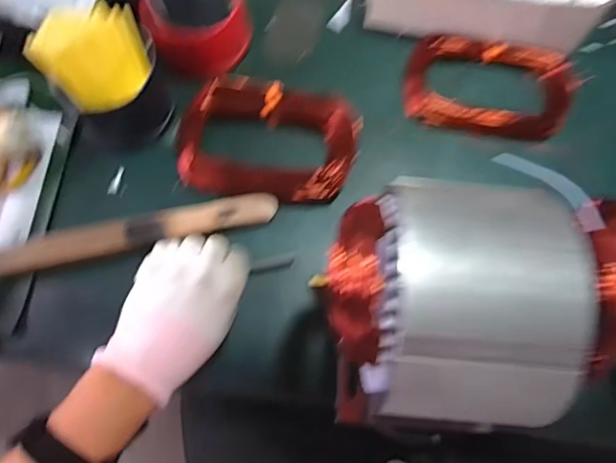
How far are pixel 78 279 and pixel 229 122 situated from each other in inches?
8.69

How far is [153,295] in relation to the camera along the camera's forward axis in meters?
0.353

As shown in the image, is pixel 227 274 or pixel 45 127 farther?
pixel 45 127

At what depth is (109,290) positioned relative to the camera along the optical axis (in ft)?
1.463

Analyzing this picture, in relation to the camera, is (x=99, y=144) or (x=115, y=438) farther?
(x=99, y=144)

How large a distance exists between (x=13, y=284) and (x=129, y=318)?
165 millimetres

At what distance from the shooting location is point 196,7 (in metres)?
0.480

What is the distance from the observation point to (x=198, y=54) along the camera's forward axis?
49.0cm

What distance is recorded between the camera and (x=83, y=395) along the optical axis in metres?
0.323

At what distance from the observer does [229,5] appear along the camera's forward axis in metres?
0.488

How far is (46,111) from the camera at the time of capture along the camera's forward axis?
1.644 feet

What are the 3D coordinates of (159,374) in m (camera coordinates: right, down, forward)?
(-0.113, 0.109, 0.341)

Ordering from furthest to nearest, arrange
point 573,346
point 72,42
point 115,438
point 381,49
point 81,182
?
1. point 381,49
2. point 81,182
3. point 72,42
4. point 115,438
5. point 573,346

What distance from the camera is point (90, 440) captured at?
1.041 ft

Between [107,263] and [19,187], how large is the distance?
12.6cm

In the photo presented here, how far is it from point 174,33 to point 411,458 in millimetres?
548

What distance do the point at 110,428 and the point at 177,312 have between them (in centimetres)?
9.3

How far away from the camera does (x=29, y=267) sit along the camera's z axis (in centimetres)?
44.0

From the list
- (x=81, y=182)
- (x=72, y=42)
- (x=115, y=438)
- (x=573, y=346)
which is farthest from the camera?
(x=81, y=182)

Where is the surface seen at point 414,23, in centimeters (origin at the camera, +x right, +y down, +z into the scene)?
(12.4, -24.2, 52.1)

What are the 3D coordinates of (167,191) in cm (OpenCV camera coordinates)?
(-14.6, -4.1, 46.8)

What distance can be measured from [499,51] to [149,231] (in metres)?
0.424

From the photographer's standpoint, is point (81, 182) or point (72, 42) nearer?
point (72, 42)
